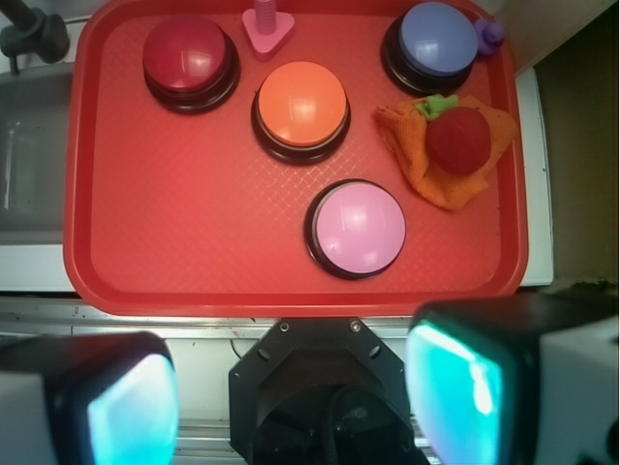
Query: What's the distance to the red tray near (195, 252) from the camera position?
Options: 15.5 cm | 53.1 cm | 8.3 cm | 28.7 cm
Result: 28.7 cm
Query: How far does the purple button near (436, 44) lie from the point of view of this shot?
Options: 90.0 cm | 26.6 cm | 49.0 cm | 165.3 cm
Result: 26.6 cm
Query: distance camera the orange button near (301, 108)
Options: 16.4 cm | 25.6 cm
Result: 25.6 cm
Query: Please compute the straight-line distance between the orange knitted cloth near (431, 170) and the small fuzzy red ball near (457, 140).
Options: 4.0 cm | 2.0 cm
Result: 4.0 cm
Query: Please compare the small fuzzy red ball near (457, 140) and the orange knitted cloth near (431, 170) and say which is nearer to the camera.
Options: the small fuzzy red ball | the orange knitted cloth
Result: the small fuzzy red ball
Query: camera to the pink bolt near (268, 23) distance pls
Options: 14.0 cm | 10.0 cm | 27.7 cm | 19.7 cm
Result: 27.7 cm
